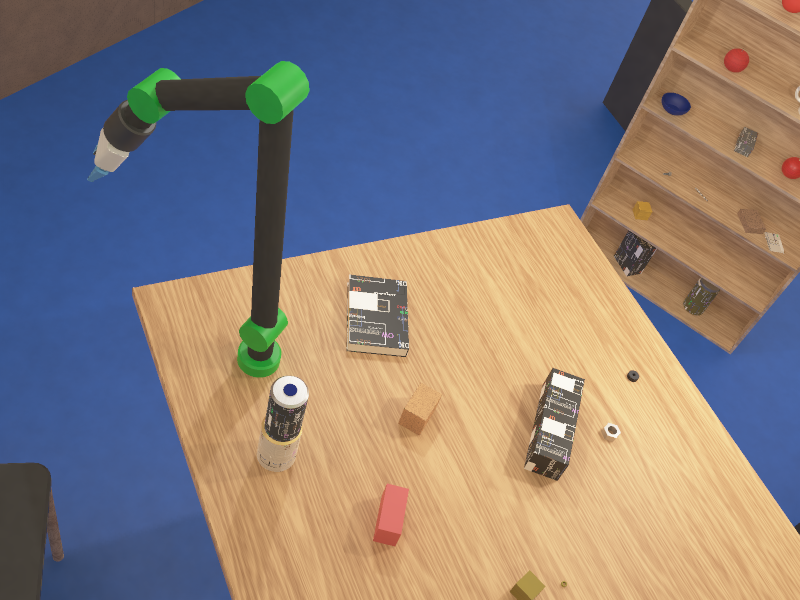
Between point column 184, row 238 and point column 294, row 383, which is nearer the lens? point column 294, row 383
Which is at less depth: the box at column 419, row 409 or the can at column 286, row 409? the can
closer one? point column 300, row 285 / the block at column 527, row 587 the block at column 527, row 587
